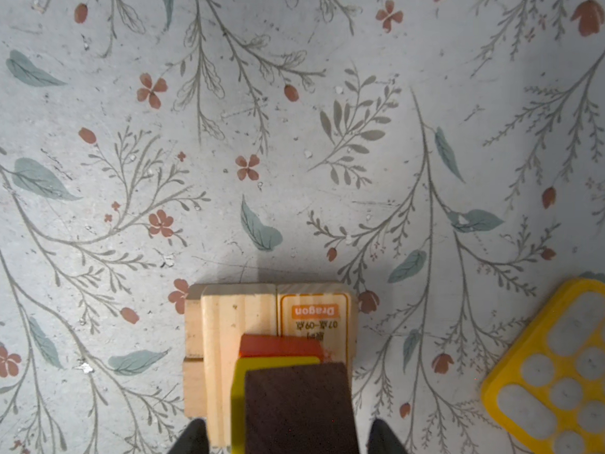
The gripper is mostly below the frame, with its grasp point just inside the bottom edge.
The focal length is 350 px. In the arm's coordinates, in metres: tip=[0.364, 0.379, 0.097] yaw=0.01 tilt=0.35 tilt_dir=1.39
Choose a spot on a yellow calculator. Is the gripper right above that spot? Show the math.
Yellow calculator: pixel (595, 391)
Going straight down, the gripper lands at: (286, 437)
Offset right in the picture ≈ 0.166 m
Offset up in the picture ≈ -0.034 m, ignoring height (the point only appears above the landing spot because of the viewpoint)
Picture right, in the arm's axes = (cos(yaw), sin(yaw)) = (cos(0.01), sin(0.01)) = (1.000, 0.010)
Picture up, in the arm's axes = (-sin(yaw), cos(yaw)) = (-0.010, 1.000)
Move = offset right × picture right + offset up × picture up = 0.166 × (1.000, 0.010) + (-0.034) × (-0.010, 1.000) = (0.166, -0.032) m
Target = tip + move = (0.364, 0.379) + (0.166, -0.032) = (0.530, 0.347) m
Distance to move = √(0.166² + (-0.032)²) = 0.169 m
Lined up (within 0.02 m)? 0.169 ≥ 0.02, so no
